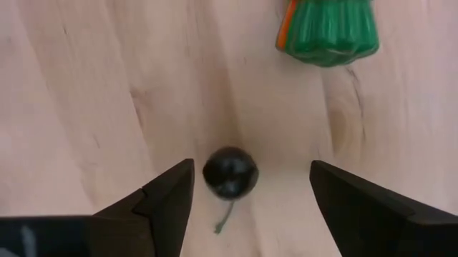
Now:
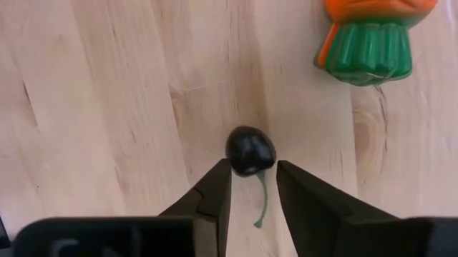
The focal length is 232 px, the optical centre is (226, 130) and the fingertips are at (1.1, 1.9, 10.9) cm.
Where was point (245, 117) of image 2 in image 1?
[212, 114]
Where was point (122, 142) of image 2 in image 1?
[86, 149]
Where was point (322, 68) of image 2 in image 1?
[283, 50]
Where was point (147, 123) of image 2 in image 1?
[110, 126]
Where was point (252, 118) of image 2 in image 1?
[220, 114]
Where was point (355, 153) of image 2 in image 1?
[332, 145]
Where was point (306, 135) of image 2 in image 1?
[279, 129]
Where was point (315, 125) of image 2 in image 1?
[288, 116]
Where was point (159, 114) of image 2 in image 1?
[121, 116]
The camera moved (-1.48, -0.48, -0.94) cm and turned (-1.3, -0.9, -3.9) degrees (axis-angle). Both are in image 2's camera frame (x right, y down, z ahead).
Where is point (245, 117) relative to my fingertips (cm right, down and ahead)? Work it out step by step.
Same point in image 1: (212, 114)
Lens distortion: small
Corrected for the turn = (212, 114) rotated by (1.3, 0.9, 3.9) degrees = (217, 108)
Disparity in x = 217 - 245 = -28 px
Pixels from centre = 217 - 226 = -9 px
Depth = (focal length * move right - pixels from centre * move ahead) / disparity = (232 * (-1.48) - (-9) * (-0.94)) / (-28) = (-343.36 - 8.46) / (-28) = -351.82 / (-28) = 12.6 cm
Right of the camera = (x - centre x) * depth / focal length = (245 - 226) * 12.6 / 232 = 1.0 cm
Down from the camera = (y - centre y) * depth / focal length = (117 - 130) * 12.6 / 232 = -0.7 cm
Offset = (right, down, depth) - fingertips = (1.0, -0.7, 12.6) - (1.1, 1.9, 10.9) = (-0.1, -2.6, 1.7) cm
Between the fingers? no
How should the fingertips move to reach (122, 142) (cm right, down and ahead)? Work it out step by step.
Same point in image 1: (86, 149)
Lens distortion: small
Corrected for the turn = (86, 149) rotated by (1.3, 0.9, 3.9) degrees = (90, 134)
Disparity in x = 90 - 122 = -32 px
Pixels from centre = 90 - 226 = -136 px
Depth = (focal length * move right - pixels from centre * move ahead) / disparity = (232 * (-1.48) - (-136) * (-0.94)) / (-32) = (-343.36 - 127.84) / (-32) = -471.2 / (-32) = 14.7 cm
Right of the camera = (x - centre x) * depth / focal length = (122 - 226) * 14.7 / 232 = -6.6 cm
Down from the camera = (y - centre y) * depth / focal length = (142 - 130) * 14.7 / 232 = 0.8 cm
Offset = (right, down, depth) - fingertips = (-6.6, 0.8, 14.7) - (1.1, 1.9, 10.9) = (-7.7, -1.1, 3.8) cm
Between the fingers? no
